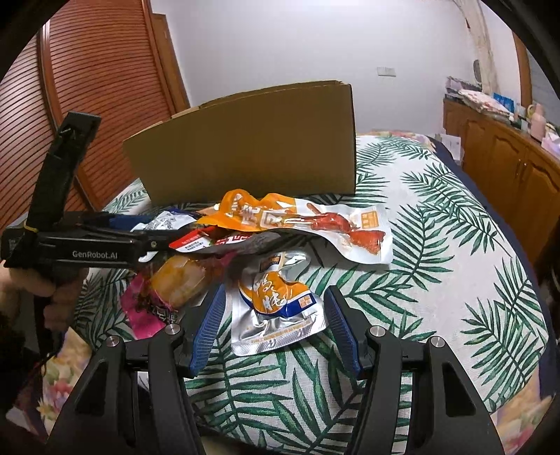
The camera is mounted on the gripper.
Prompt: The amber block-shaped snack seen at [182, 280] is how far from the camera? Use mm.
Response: 146

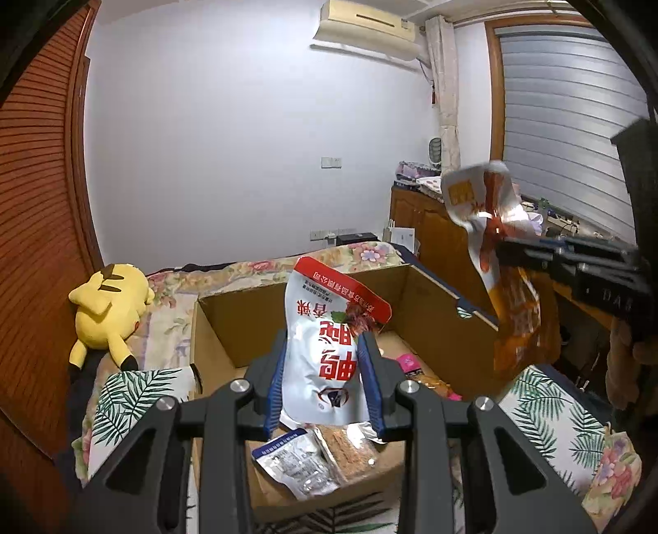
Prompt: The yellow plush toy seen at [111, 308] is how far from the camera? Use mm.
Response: 592

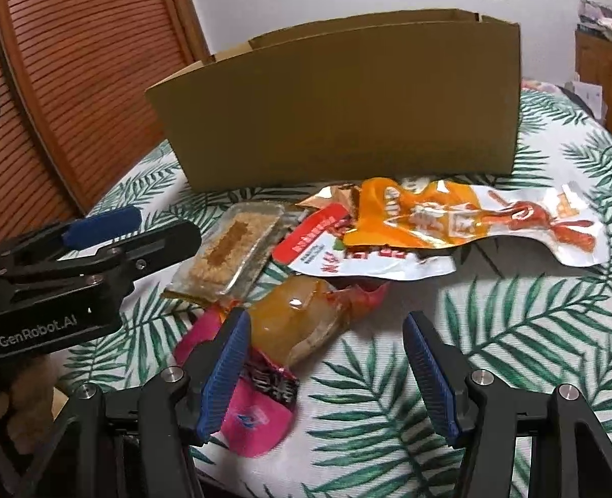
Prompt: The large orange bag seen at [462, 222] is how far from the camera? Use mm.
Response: 158

